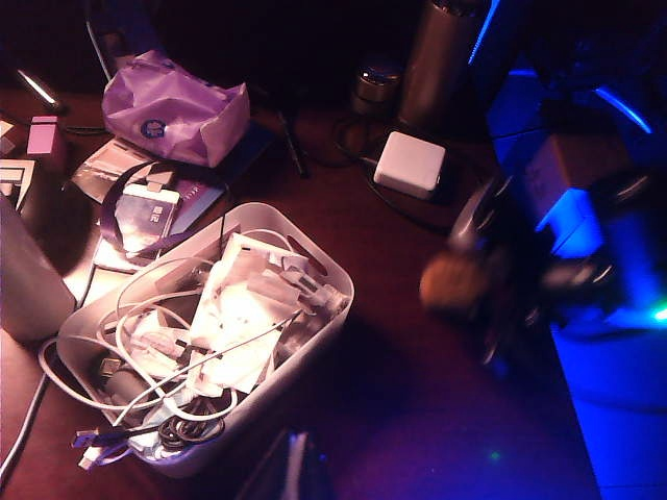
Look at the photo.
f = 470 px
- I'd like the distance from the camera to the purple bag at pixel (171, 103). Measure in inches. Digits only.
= 20
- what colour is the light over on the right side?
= the light on the right is blue.
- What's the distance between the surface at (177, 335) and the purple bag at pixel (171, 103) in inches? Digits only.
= 10
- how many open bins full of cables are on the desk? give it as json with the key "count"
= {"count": 1}
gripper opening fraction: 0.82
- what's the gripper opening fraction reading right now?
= the gripper opening fraction is 0.82.
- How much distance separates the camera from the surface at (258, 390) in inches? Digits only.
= 15
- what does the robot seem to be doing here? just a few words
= sorting or tidying desk clutter
